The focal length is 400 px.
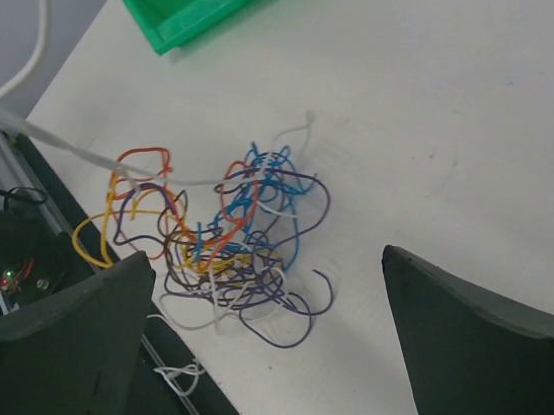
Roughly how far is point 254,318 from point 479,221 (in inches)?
6.78

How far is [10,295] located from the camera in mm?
465

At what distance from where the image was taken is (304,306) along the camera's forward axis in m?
0.286

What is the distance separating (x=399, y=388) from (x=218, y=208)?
207 mm

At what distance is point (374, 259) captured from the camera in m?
0.273

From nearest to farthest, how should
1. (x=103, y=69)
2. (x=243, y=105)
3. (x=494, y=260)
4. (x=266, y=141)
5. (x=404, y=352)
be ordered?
(x=404, y=352)
(x=494, y=260)
(x=266, y=141)
(x=243, y=105)
(x=103, y=69)

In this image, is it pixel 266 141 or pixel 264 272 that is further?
pixel 266 141

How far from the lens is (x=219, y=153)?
1.255 ft

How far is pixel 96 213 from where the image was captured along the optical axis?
448 millimetres

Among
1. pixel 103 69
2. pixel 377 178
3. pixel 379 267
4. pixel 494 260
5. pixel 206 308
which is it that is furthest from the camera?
pixel 103 69

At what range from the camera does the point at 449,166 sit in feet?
0.885

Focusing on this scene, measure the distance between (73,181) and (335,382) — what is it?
408mm

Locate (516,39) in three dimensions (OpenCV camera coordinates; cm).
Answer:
(16.7, -11.7, 27.7)

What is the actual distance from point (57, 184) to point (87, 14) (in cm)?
34.2

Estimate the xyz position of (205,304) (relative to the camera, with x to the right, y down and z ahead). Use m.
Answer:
(-0.060, 0.081, 0.330)

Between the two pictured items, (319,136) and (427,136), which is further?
(319,136)

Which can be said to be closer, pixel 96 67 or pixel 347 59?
pixel 347 59

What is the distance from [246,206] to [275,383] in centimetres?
14.0

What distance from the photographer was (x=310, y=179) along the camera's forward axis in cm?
32.0

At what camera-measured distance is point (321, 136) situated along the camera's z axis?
0.330 meters

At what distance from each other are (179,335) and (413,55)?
0.299 m

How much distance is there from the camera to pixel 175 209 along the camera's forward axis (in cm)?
37.7

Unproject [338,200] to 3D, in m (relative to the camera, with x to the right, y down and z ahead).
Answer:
(0.047, -0.005, 0.302)
